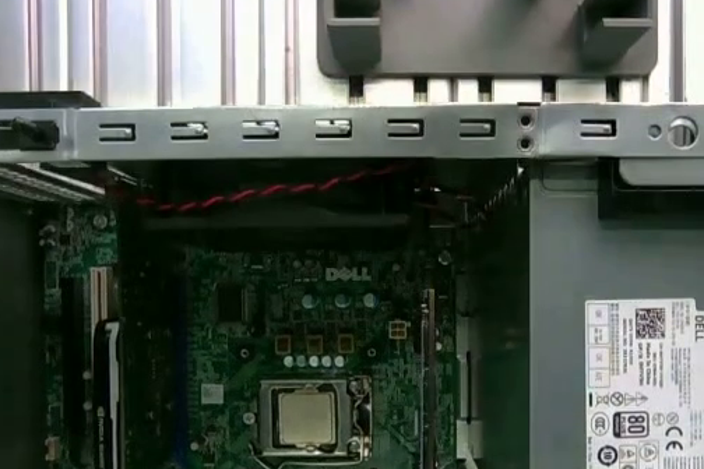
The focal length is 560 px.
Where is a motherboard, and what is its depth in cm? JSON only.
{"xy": [243, 385], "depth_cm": 32.9}
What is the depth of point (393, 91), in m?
0.338
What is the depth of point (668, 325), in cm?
18.6
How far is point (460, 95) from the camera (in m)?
0.338
